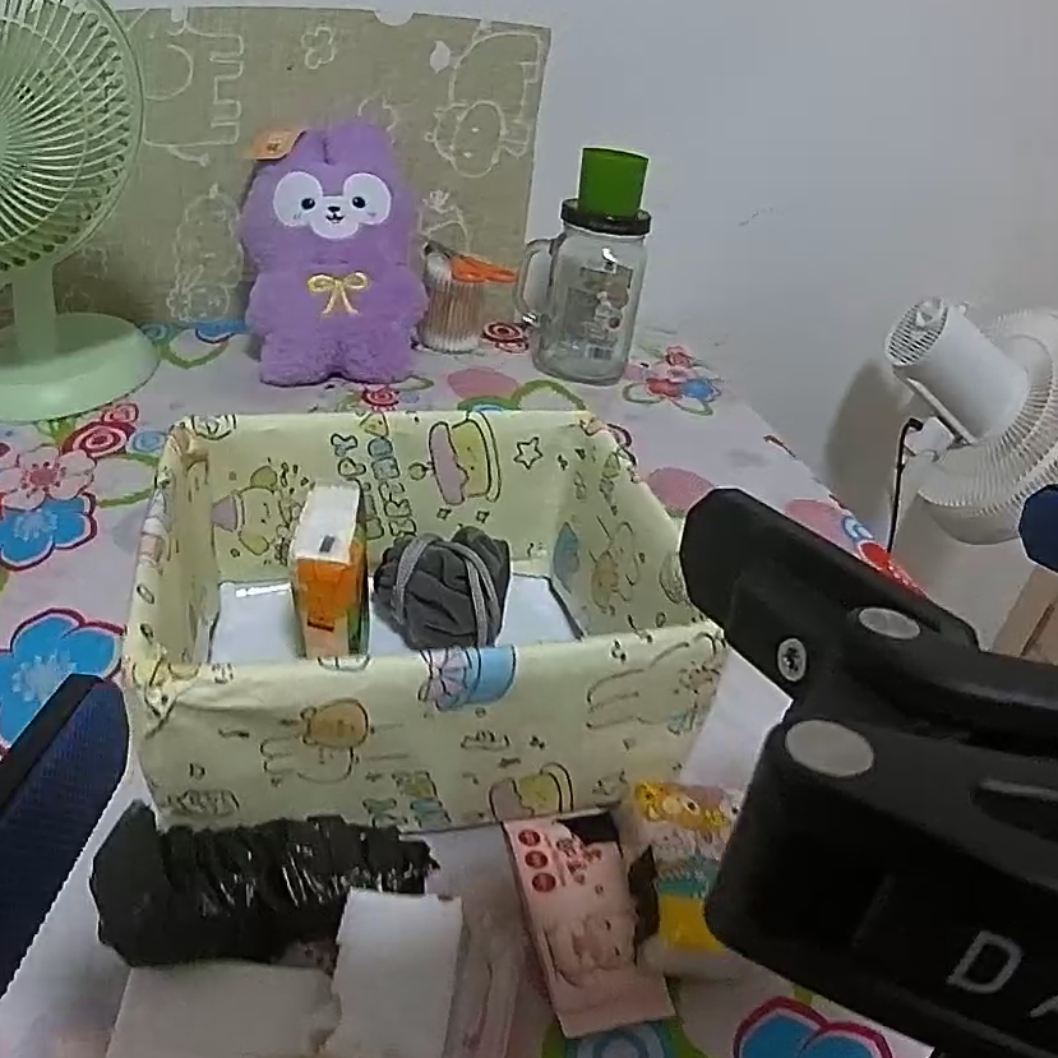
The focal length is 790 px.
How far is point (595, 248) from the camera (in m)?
0.59
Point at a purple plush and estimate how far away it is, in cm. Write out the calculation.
Location: (329, 262)
Edge pixels: (253, 260), (410, 248)
Size in pixels = sqrt((410 - 253)^2 + (260 - 248)^2) = 157 px
Actual size ≈ 12.1 cm
Depth = focal length * actual size / size in pixels = 790 * 12.1 / 157 = 60.9 cm
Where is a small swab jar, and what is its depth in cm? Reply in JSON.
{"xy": [451, 306], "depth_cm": 64.6}
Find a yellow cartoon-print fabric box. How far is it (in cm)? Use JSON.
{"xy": [426, 739], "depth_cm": 23.3}
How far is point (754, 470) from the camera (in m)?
0.54
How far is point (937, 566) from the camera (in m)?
1.10
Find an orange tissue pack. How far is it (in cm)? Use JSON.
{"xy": [329, 573], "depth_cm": 28.5}
